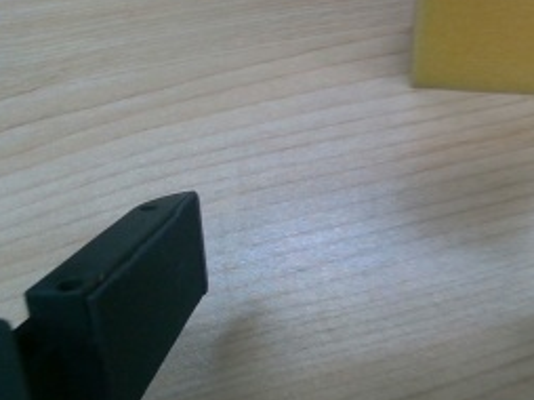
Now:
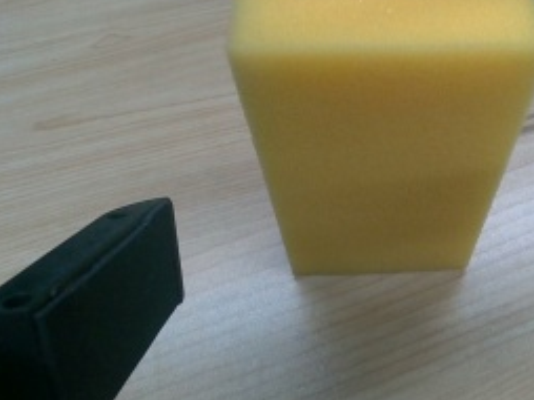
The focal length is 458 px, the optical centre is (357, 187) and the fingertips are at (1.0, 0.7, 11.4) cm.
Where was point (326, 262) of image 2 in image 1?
[458, 76]
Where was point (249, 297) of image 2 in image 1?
[353, 106]
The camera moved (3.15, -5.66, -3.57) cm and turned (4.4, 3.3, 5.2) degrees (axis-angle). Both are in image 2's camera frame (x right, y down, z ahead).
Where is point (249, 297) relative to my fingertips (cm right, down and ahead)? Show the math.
Match in image 1: (353, 106)
Lens distortion: small
With the camera's turn undone = (353, 106) rotated by (-4.4, -3.3, -5.2) degrees = (321, 144)
Disparity in y = 144 - 297 = -153 px
Pixels from centre = 144 - 187 = -43 px
Depth = (focal length * move down - pixels from centre * move ahead) / disparity = (458 * (-5.66) - (-43) * (-3.57)) / (-153) = (-2592.28 - 153.51) / (-153) = -2745.79 / (-153) = 17.9 cm
Right of the camera = (x - centre x) * depth / focal length = (249 - 357) * 17.9 / 458 = -4.2 cm
Down from the camera = (y - centre y) * depth / focal length = (297 - 187) * 17.9 / 458 = 4.3 cm
From the fingertips = (right, down, depth) - fingertips = (-4.2, 4.3, 17.9) - (1.0, 0.7, 11.4) = (-5.2, 3.6, 6.5) cm
Between the fingers? no
